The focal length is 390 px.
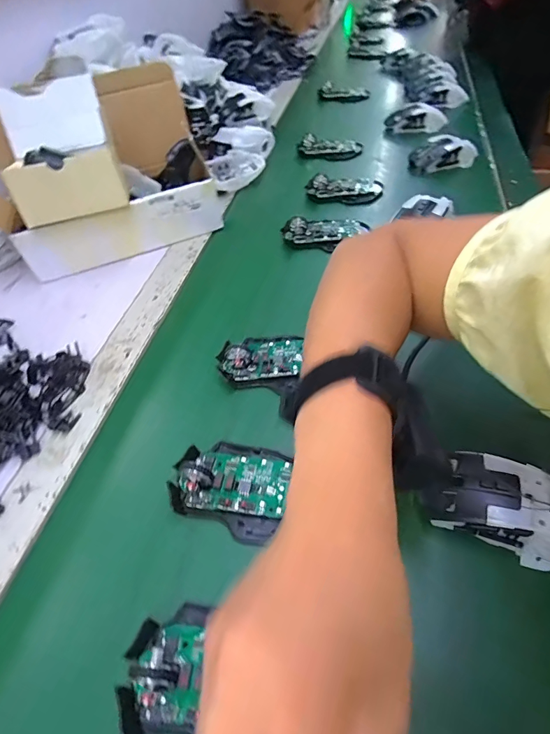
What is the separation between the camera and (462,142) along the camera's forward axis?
62.2 centimetres

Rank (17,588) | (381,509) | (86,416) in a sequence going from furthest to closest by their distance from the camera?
(17,588) > (86,416) > (381,509)

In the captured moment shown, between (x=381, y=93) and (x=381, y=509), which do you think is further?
(x=381, y=93)

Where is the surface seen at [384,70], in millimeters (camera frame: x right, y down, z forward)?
(291, -792, 1054)

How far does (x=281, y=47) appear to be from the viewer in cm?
115.7

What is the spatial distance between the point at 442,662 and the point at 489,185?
0.669 meters

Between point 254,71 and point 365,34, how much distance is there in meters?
0.648

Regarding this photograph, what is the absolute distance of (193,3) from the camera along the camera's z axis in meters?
1.222

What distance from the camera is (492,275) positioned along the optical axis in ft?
0.686

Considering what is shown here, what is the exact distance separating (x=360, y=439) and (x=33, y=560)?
457 mm

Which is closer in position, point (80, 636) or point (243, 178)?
point (80, 636)

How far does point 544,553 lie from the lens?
0.263m

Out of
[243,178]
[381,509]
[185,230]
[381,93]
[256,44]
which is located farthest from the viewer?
[256,44]

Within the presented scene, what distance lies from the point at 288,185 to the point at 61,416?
565 mm

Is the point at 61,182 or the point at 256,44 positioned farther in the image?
the point at 256,44

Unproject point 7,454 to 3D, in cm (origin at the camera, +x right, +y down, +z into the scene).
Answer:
(-24.2, 8.0, 35.3)

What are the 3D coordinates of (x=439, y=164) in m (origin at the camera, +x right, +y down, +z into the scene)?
(0.262, -0.323, 0.632)

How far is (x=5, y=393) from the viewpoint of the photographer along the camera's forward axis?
0.369 m

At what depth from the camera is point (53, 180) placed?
0.446 m

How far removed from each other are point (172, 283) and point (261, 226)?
1.039 feet

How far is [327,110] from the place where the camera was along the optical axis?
3.147 ft

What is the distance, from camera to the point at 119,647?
45.1 cm

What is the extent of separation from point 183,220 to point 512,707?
1.897 feet
